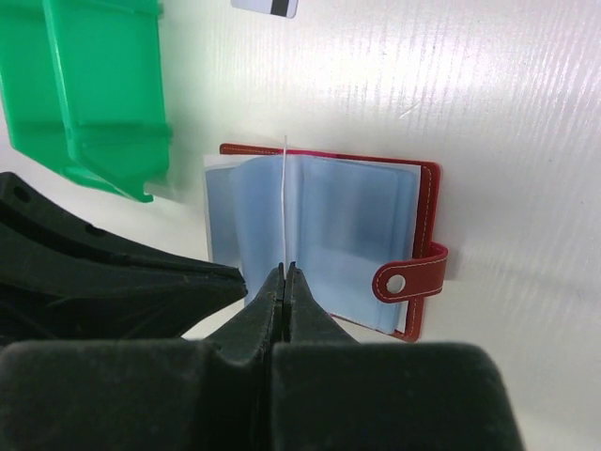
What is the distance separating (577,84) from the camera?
5.71 inches

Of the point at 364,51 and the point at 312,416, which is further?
the point at 364,51

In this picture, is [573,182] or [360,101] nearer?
[573,182]

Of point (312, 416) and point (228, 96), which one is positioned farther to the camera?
point (228, 96)

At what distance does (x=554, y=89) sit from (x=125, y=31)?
0.269m

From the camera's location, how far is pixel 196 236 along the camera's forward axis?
315mm

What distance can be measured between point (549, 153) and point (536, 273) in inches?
2.15

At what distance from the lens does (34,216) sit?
149 mm

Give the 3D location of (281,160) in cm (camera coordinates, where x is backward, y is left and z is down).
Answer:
(-22.2, 1.3, -4.0)

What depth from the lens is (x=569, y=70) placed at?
0.146 meters

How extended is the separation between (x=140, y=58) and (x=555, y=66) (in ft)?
0.866

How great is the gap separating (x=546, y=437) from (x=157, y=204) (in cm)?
32.5

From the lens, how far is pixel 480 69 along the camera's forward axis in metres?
0.164

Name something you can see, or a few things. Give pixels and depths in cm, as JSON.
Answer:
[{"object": "green tray", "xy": [94, 85], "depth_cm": 24.6}, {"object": "open card holder", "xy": [358, 229], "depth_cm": 21.2}]

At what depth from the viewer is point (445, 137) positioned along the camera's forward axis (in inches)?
7.05

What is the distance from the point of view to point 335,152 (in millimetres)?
217

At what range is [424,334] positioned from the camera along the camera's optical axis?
210 millimetres

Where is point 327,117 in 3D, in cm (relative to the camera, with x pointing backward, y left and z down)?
(-21.5, -1.4, -6.4)
